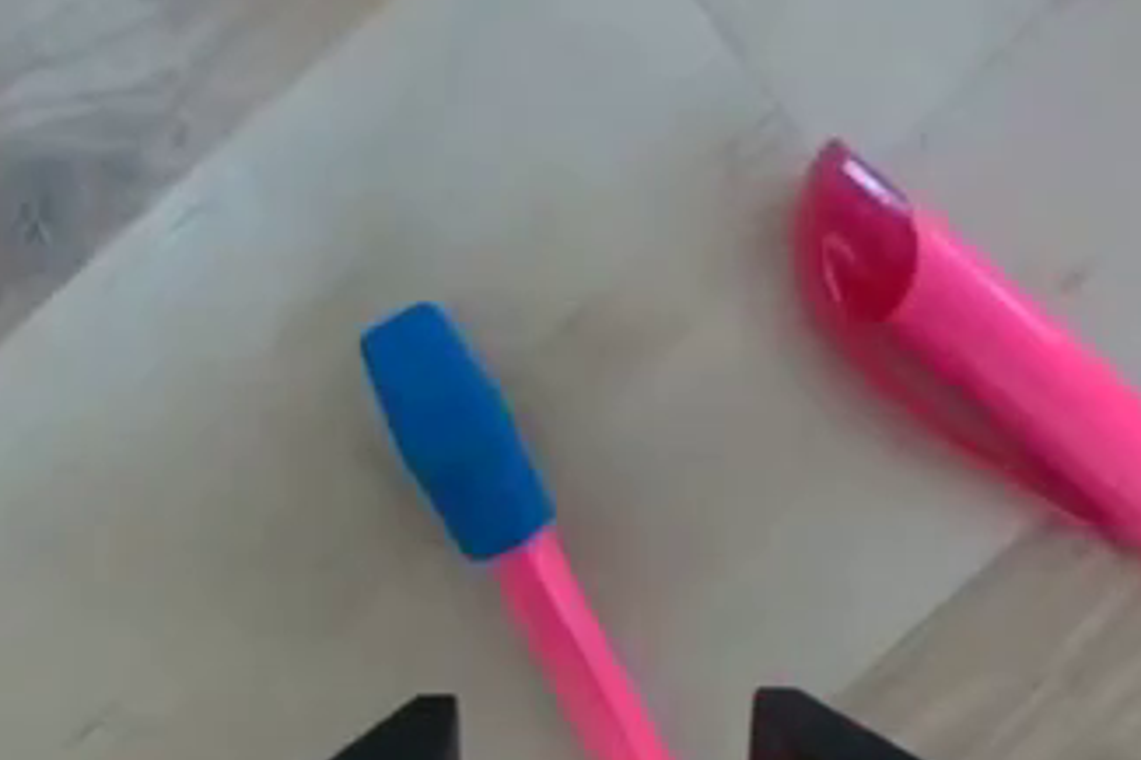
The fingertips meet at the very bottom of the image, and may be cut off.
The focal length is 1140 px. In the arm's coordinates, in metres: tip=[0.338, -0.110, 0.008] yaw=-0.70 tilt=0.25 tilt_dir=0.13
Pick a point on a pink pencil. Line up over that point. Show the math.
Pink pencil: at (586, 698)
Going straight down, the gripper lands at: (586, 713)
Gap right in the picture ~ 0.000 m
Gap up in the picture ~ 0.001 m
Picture right, in the arm's axes = (cos(yaw), sin(yaw)) = (cos(-0.70), sin(-0.70)) = (0.765, -0.644)
Picture up, in the arm's axes = (-sin(yaw), cos(yaw)) = (0.644, 0.765)
Move = gap right * picture right + gap up * picture up = 0.000 * (0.765, -0.644) + 0.001 * (0.644, 0.765) = (0.001, 0.001) m
Target = tip + move = (0.338, -0.110) + (0.001, 0.001) = (0.339, -0.109) m
Length of the move = sqrt(0.001**2 + 0.001**2) = 0.001 m
Lined up before the move (within 0.02 m)? 0.001 < 0.02, so yes
